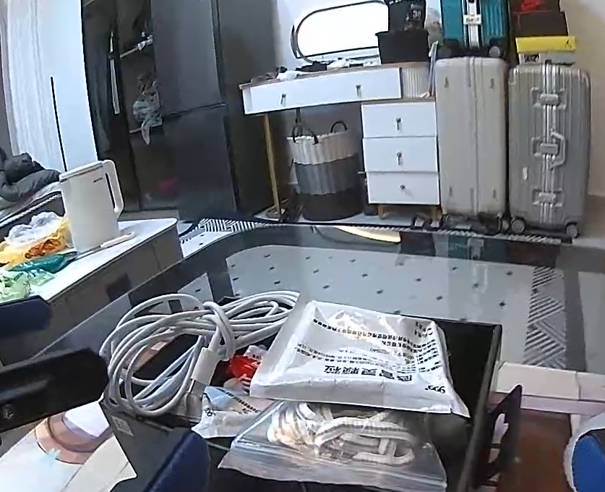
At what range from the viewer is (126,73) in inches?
104.98

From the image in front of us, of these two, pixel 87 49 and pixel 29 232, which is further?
pixel 87 49

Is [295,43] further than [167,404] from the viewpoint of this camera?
Yes

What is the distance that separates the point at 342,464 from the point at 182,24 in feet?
8.415

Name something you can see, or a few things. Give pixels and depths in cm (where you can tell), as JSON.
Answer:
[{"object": "clear bag", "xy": [342, 446]}, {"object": "white printed pouch", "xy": [363, 359], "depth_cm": 17.7}]

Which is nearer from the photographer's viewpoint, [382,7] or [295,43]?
[382,7]

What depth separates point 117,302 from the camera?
524 mm

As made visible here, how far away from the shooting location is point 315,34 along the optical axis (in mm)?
2293

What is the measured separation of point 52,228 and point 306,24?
176.6 centimetres

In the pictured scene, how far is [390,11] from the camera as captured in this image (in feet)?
5.857

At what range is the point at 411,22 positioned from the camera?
1.756 meters

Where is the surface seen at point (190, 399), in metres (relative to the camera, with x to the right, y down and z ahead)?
(-0.055, 0.069, 0.195)

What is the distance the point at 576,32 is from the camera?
171.1 centimetres

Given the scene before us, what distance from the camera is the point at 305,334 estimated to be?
18.9 centimetres

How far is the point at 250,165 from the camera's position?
2.437m

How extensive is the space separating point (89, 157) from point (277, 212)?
169.3 cm

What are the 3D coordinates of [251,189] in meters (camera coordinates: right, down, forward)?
(-0.290, -0.317, 2.465)

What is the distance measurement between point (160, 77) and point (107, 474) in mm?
2583
